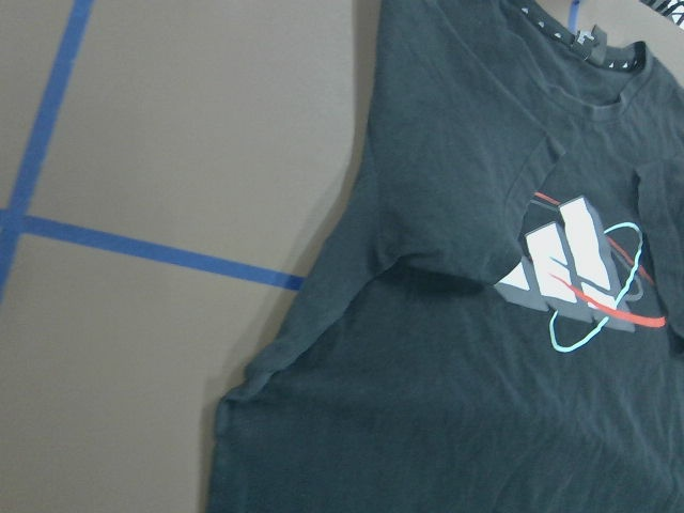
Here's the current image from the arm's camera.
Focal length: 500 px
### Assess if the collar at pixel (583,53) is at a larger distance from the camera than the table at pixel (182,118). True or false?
True.

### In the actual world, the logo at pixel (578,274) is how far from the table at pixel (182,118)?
13.4 inches.

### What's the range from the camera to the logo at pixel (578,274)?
16.8 inches.

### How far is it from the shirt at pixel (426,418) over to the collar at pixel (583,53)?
14.9 inches.

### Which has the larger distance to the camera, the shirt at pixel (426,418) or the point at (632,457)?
The point at (632,457).

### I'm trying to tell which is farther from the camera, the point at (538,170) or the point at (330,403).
The point at (538,170).

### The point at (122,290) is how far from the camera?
10.9 inches.

